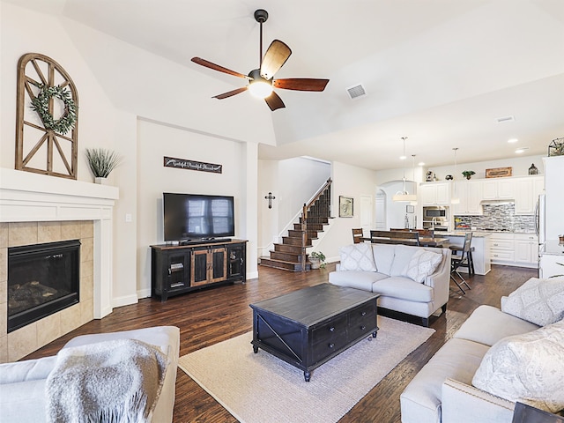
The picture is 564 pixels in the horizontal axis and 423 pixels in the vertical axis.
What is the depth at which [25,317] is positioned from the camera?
2668 millimetres

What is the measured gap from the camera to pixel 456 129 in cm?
509

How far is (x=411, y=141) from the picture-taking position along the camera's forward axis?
5891mm

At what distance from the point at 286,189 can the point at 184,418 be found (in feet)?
22.7

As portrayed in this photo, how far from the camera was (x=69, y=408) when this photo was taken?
2.98ft

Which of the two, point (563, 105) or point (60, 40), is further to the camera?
point (563, 105)

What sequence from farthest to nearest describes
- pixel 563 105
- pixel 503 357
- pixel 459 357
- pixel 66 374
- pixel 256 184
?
pixel 256 184 → pixel 563 105 → pixel 459 357 → pixel 503 357 → pixel 66 374

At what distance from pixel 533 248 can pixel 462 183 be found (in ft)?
7.67

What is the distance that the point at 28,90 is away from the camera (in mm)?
2832

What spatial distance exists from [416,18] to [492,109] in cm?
208

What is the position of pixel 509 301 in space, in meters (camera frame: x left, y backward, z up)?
(-1.94, -2.42, -0.77)

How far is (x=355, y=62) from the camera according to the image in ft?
12.9

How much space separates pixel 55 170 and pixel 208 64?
81.9 inches

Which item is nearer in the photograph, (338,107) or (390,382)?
(390,382)

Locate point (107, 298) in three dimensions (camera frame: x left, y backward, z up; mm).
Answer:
(2315, -3773, -1155)

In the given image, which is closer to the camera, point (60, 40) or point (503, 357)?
point (503, 357)

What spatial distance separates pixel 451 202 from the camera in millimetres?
7855

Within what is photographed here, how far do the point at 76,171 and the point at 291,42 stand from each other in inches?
122

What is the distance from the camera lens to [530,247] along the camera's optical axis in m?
6.93

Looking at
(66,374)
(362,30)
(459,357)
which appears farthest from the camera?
(362,30)

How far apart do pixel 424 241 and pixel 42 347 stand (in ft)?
17.9

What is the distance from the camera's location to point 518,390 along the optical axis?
110 centimetres

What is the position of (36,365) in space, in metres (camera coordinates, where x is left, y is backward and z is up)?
(0.91, -1.05, -0.57)
